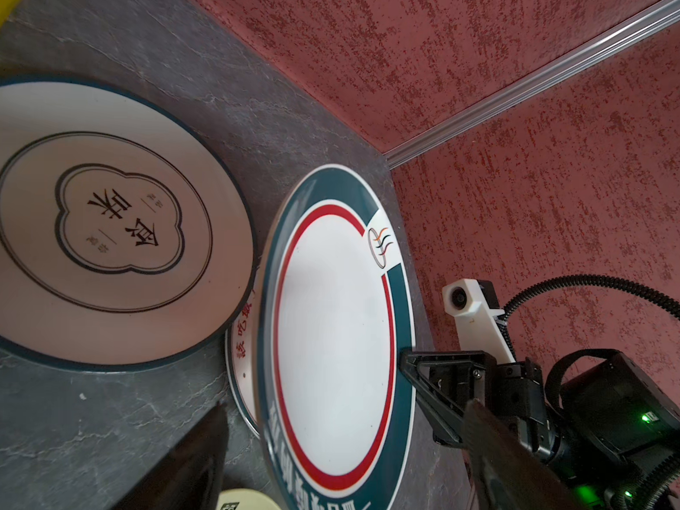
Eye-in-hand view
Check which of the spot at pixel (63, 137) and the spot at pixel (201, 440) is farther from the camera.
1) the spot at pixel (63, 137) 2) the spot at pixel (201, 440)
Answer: 1
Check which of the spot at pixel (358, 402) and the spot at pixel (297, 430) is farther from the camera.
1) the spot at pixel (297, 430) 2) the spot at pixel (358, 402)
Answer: 2
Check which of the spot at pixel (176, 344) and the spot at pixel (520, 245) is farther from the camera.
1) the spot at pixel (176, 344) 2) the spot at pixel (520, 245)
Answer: 2
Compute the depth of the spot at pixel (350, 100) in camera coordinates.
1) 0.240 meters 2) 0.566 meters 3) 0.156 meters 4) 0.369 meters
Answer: 2
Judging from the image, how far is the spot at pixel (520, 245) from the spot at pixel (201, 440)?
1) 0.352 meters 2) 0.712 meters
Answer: 2
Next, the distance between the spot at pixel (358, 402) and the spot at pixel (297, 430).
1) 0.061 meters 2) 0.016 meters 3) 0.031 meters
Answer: 1
